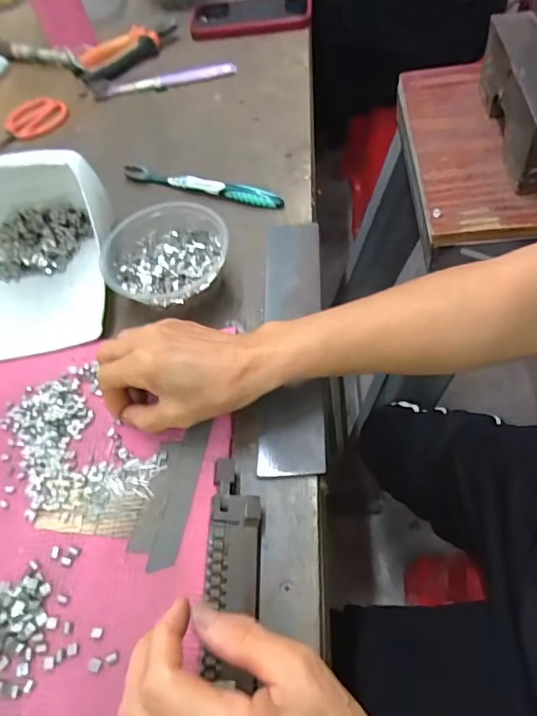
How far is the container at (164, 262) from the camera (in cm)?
43.6
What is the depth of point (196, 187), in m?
0.51
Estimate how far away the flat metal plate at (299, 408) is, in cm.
41.9
